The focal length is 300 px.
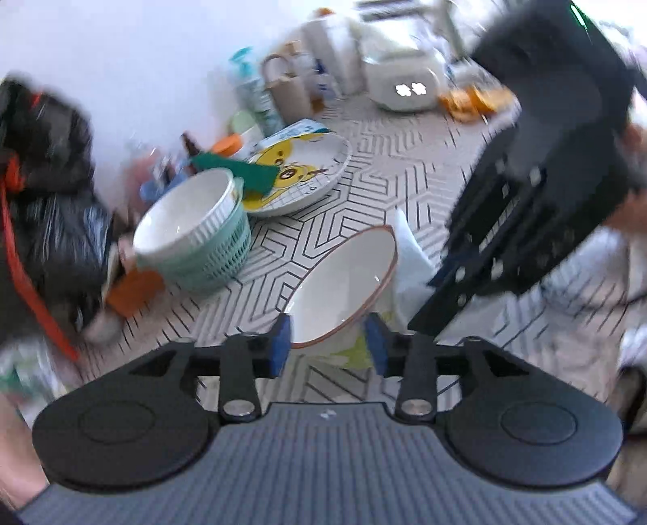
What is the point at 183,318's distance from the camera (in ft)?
1.096

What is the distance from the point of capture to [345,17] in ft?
1.897

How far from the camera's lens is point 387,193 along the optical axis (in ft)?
1.239

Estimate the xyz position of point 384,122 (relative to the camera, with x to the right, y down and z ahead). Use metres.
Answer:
(0.108, -0.238, 0.523)

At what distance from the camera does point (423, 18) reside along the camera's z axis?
0.405 m

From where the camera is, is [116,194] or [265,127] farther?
[265,127]

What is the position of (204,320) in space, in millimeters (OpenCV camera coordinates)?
(-141, 81, 322)

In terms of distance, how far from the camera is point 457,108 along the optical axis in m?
0.461

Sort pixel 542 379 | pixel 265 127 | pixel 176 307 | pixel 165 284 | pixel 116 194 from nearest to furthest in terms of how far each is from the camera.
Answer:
1. pixel 542 379
2. pixel 176 307
3. pixel 165 284
4. pixel 116 194
5. pixel 265 127

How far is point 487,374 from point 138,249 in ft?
1.074

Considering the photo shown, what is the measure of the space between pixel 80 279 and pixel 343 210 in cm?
35.6

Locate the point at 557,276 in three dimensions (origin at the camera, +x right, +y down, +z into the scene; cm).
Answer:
(21.9, 2.5, 22.4)

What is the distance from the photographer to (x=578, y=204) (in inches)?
3.22

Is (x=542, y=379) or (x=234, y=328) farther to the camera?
(x=234, y=328)

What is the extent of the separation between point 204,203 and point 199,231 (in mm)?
110

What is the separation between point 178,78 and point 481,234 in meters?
0.551

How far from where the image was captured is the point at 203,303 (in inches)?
13.44

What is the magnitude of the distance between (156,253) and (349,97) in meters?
0.597

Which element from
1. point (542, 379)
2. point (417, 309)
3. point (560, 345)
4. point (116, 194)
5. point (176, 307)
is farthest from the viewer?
point (116, 194)

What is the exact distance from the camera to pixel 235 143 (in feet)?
1.734

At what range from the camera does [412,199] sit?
0.355 metres

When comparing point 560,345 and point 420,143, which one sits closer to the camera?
point 560,345

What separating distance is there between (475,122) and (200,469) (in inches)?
21.77
